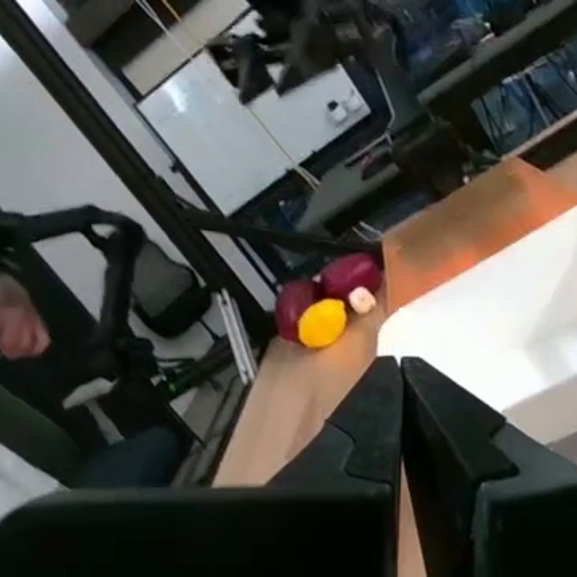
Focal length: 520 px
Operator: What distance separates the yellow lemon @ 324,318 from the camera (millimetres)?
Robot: About 669 mm.
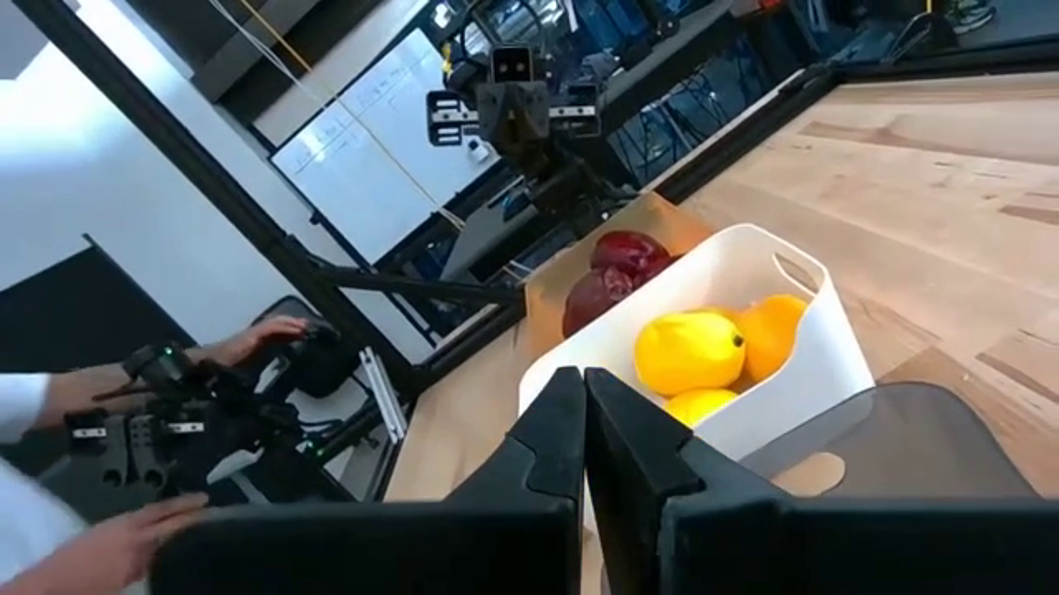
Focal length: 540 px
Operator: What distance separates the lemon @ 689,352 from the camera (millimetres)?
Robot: About 299 mm.
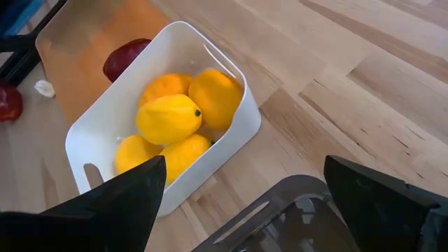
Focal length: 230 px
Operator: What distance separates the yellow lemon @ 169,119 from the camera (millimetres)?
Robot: About 209 mm.
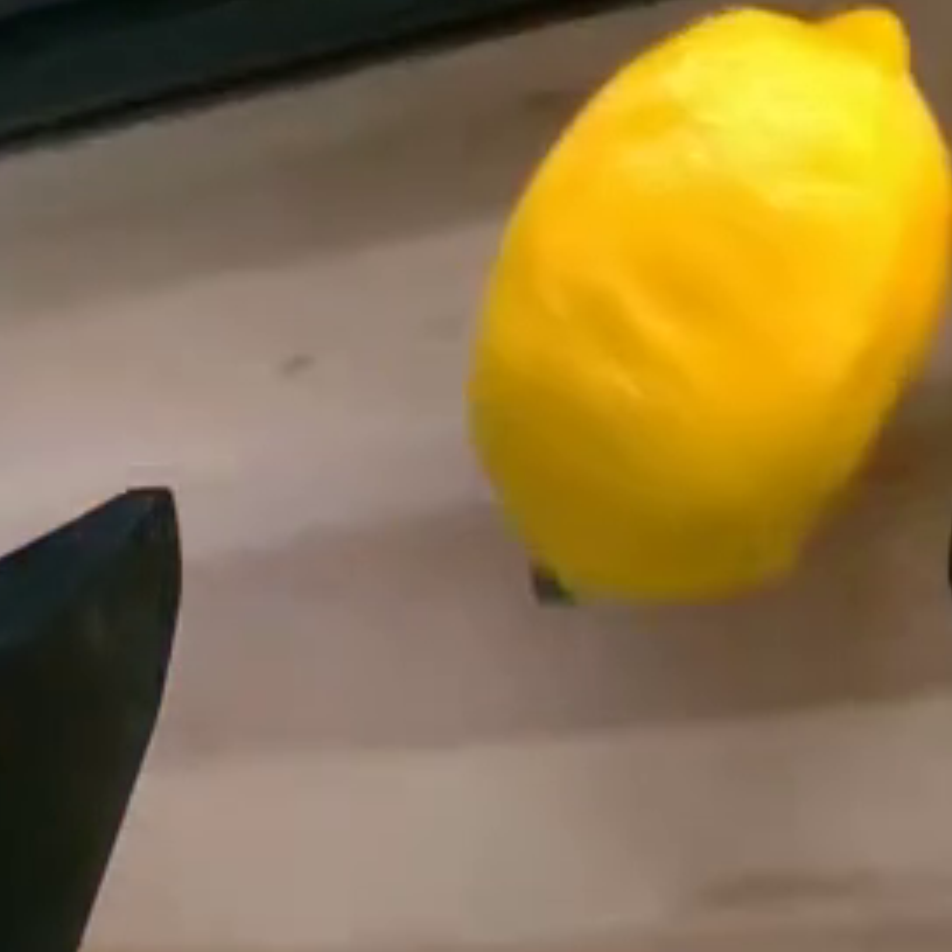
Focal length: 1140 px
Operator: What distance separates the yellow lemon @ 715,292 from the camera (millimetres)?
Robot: About 112 mm.
